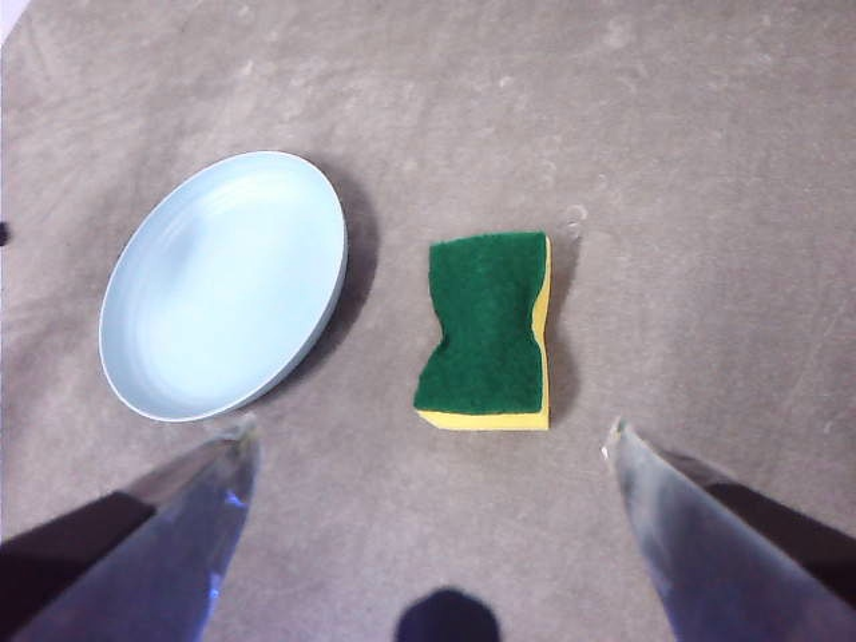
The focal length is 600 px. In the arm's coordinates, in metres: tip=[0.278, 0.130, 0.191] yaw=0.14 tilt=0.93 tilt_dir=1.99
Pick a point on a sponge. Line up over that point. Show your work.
Sponge: at (483, 380)
Going straight down, the gripper lands at: (571, 553)
Gap right in the image: about -0.028 m
Gap up in the image: about 0.076 m
Image right, in the arm's axes = (cos(yaw), sin(yaw)) = (cos(0.14), sin(0.14)) = (0.990, 0.140)
Image up, in the arm's axes = (-sin(yaw), cos(yaw)) = (-0.140, 0.990)
Move = gap right * image right + gap up * image up = -0.028 * (0.990, 0.140) + 0.076 * (-0.140, 0.990) = (-0.038, 0.071) m
New position = tip + move = (0.278, 0.130) + (-0.038, 0.071) = (0.240, 0.201) m
Length of the move = sqrt((-0.038)^2 + 0.071^2) = 0.081 m
Lined up before the move (within 0.02 m)? 0.081 >= 0.02, so no
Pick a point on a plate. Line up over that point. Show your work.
Plate: at (224, 286)
Going straight down, the gripper lands at: (571, 553)
Gap right in the image: about -0.226 m
Gap up in the image: about 0.188 m
Image right, in the arm's axes = (cos(yaw), sin(yaw)) = (cos(0.14), sin(0.14)) = (0.990, 0.140)
Image up, in the arm's axes = (-sin(yaw), cos(yaw)) = (-0.140, 0.990)
Move = gap right * image right + gap up * image up = -0.226 * (0.990, 0.140) + 0.188 * (-0.140, 0.990) = (-0.250, 0.154) m
New position = tip + move = (0.278, 0.130) + (-0.250, 0.154) = (0.028, 0.284) m
Length of the move = sqrt((-0.250)^2 + 0.154^2) = 0.294 m
Lined up before the move (within 0.02 m)? 0.294 >= 0.02, so no
